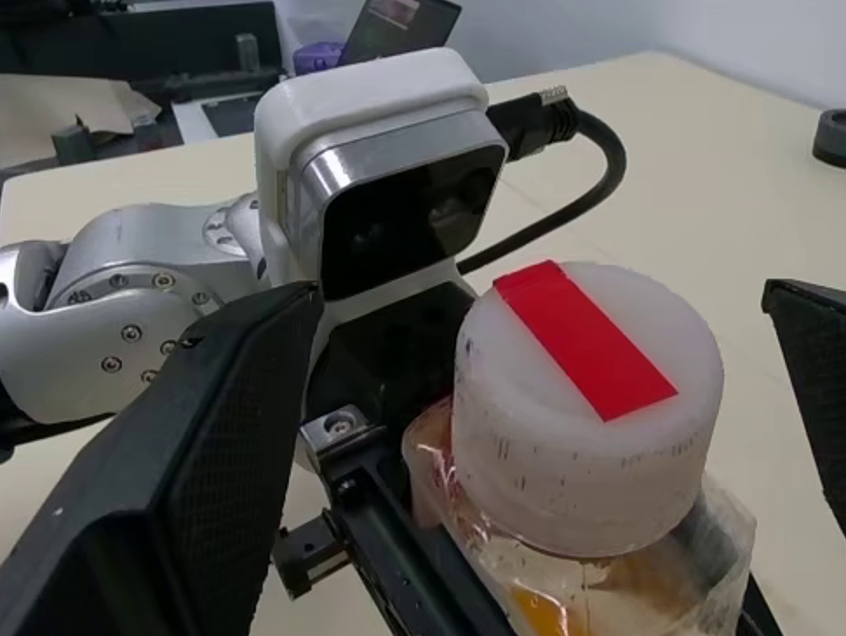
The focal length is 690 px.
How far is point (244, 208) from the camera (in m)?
0.215
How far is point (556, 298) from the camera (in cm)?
10.3
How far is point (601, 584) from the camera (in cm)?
9.4
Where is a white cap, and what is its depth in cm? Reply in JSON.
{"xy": [582, 485], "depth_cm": 8.6}
